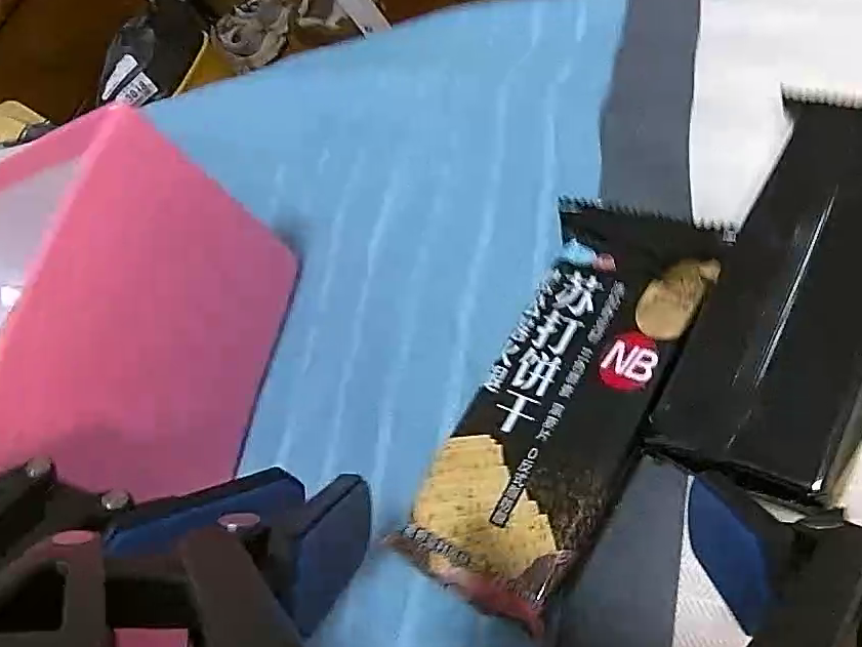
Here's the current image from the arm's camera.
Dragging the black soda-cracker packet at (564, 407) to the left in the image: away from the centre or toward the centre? toward the centre
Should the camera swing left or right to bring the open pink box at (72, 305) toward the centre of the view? left
